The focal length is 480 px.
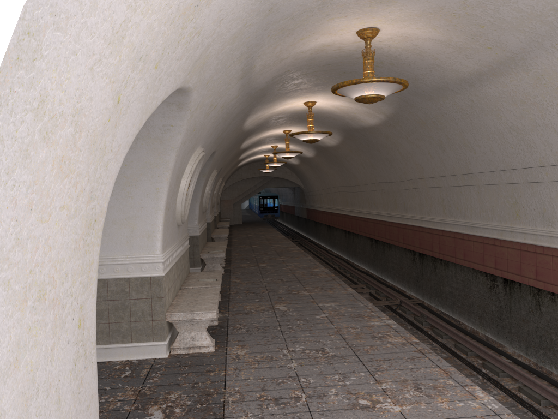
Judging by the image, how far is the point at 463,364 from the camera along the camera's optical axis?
832 centimetres

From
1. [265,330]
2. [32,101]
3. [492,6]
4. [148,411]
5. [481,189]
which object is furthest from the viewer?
[481,189]

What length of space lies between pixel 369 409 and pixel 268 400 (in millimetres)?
920

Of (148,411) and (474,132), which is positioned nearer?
(148,411)

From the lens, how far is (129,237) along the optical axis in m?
5.69

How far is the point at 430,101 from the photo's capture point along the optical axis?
8.66 meters

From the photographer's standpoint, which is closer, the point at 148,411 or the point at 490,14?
the point at 148,411

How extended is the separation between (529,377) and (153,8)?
6.96 metres

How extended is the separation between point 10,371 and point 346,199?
18.6 meters

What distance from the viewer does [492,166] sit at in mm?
8380

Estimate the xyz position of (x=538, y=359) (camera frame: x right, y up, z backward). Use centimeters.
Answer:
(420, -243, -781)

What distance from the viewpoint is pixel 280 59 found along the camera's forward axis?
661 centimetres

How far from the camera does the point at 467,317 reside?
10193 mm

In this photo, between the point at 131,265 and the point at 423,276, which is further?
the point at 423,276

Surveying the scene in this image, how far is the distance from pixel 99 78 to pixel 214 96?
3525 mm

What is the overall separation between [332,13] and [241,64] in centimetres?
118

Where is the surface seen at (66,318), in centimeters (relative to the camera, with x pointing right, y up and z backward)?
(-108, -56, -246)

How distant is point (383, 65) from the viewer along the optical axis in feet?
25.9

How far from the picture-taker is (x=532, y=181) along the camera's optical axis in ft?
24.4

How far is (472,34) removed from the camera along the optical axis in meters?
5.97

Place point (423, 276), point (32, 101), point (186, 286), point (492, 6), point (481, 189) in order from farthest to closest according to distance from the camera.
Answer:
point (423, 276) → point (481, 189) → point (186, 286) → point (492, 6) → point (32, 101)

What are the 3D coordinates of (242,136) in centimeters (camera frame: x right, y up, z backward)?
(-98, 197, -1310)

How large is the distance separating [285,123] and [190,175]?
7794 millimetres
